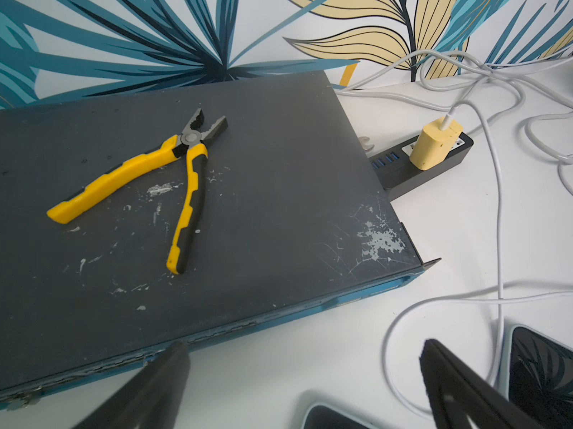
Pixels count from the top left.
Operator: depth check: pixel (102, 118) vs pixel (170, 179), which is farther
Robot: pixel (102, 118)
Operator: Quick one: depth of pixel (356, 245)? Answer in mm.
Robot: approx. 210 mm
Operator: How much distance separates the camera from pixel (96, 116)? Answer in mm.
Robot: approx. 296 mm
Operator: How much distance lies between pixel (102, 118) and pixel (377, 266), point to point? Answer in mm.
Robot: approx. 338 mm
Operator: In three-dimensional space, how far apart are pixel (38, 80) and pixel (59, 209)? Answer in mm.
Robot: approx. 227 mm
Operator: Quick one: depth of pixel (38, 80)? Answer in mm.
Robot: approx. 329 mm
Operator: How far back from the lens is pixel (377, 266)? Answer in mm.
Robot: approx. 200 mm
